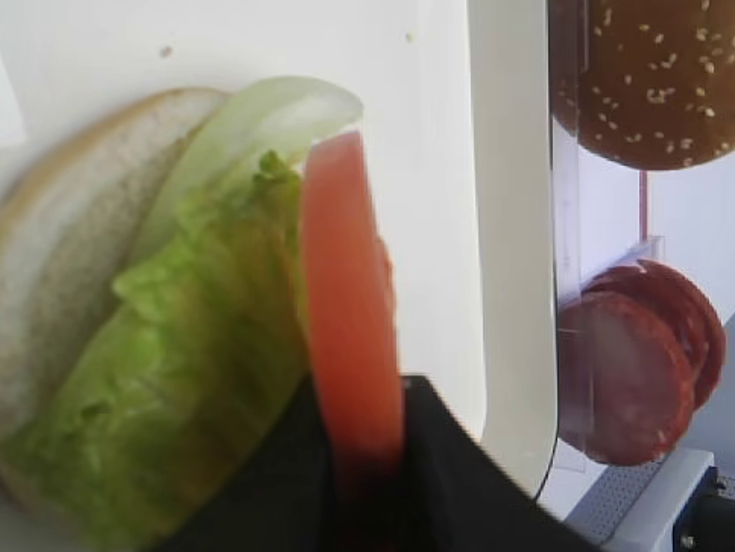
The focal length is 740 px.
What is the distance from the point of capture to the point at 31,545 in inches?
5.36

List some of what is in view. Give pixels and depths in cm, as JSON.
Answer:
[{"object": "slice", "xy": [348, 277], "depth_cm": 9.3}]

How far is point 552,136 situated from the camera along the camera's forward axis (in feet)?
0.807

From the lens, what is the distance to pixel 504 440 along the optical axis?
0.275 m

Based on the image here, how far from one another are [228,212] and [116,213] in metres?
0.021

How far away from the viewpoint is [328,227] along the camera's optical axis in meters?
0.096

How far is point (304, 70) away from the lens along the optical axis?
184mm

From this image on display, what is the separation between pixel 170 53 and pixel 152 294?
63 millimetres

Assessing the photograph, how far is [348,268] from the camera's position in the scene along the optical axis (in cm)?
9.3

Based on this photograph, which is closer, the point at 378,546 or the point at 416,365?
the point at 378,546

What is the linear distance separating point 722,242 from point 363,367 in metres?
0.539

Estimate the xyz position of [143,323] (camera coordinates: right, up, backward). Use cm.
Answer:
(-3.4, -0.7, -11.2)

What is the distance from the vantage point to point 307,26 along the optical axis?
7.22 inches

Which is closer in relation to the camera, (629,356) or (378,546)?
(378,546)

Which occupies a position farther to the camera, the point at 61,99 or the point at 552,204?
the point at 552,204

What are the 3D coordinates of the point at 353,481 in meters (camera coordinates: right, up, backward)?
(-0.002, -0.026, -0.096)

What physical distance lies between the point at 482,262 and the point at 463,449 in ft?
0.582

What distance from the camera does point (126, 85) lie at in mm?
144
